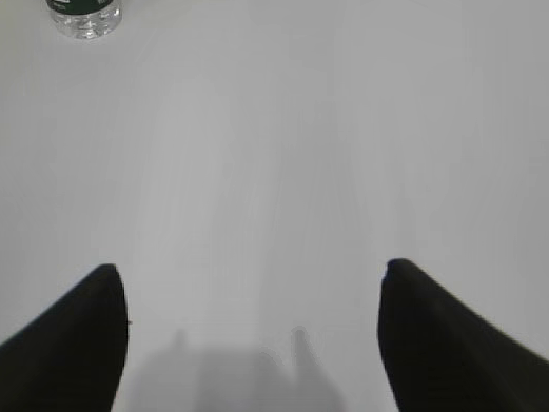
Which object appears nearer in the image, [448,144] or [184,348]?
[184,348]

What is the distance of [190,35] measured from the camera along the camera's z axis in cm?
44.1

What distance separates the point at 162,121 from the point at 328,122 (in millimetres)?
124

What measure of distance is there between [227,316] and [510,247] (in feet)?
0.599

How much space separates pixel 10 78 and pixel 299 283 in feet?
0.929

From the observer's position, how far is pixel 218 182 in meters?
0.353

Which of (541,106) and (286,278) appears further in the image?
(541,106)

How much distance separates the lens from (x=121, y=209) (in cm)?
33.9

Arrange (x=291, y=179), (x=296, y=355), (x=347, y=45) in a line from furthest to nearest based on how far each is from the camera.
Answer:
(x=347, y=45)
(x=291, y=179)
(x=296, y=355)

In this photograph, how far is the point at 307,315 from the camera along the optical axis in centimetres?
30.2

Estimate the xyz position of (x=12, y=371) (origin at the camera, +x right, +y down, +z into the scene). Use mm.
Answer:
(-39, 24, 77)

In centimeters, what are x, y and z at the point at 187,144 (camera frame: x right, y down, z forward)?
(-6.3, -4.4, 37.1)

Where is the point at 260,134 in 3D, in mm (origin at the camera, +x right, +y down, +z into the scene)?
(-10, -53, 379)

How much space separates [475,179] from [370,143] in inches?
2.97

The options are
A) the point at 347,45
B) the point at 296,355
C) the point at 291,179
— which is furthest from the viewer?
the point at 347,45

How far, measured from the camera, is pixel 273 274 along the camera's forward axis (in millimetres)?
316

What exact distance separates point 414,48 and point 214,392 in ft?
1.041

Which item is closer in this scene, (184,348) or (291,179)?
(184,348)

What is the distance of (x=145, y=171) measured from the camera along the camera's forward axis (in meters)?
0.356

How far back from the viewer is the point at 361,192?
13.86 inches

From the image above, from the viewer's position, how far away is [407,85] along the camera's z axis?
0.411 meters

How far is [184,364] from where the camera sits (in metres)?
0.284

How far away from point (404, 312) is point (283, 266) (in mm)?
216
